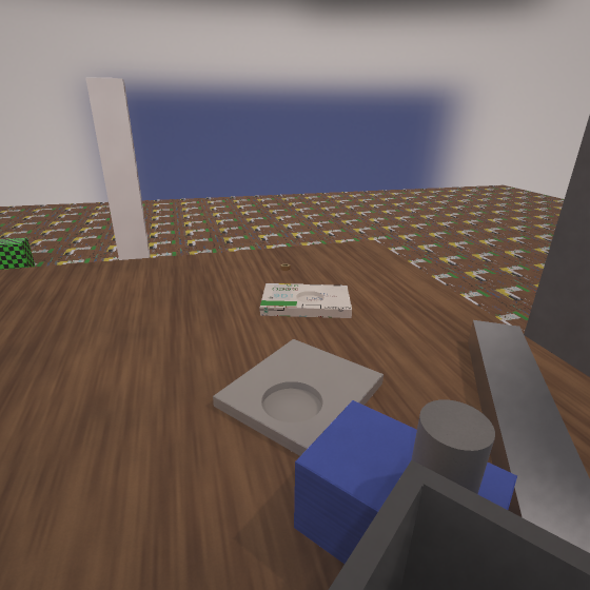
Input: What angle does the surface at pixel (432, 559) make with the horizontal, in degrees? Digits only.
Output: 90
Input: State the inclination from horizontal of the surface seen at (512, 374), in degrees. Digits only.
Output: 0
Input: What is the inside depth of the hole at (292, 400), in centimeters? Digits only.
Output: 0.6
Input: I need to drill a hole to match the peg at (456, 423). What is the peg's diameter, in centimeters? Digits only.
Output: 2.4
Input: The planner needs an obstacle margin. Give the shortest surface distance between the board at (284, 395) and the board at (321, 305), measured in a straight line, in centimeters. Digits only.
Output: 5.2
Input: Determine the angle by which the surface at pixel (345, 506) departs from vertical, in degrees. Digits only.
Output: 0
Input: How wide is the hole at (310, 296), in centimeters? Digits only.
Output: 2.7
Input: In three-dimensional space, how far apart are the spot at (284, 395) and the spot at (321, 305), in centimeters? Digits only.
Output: 12.4
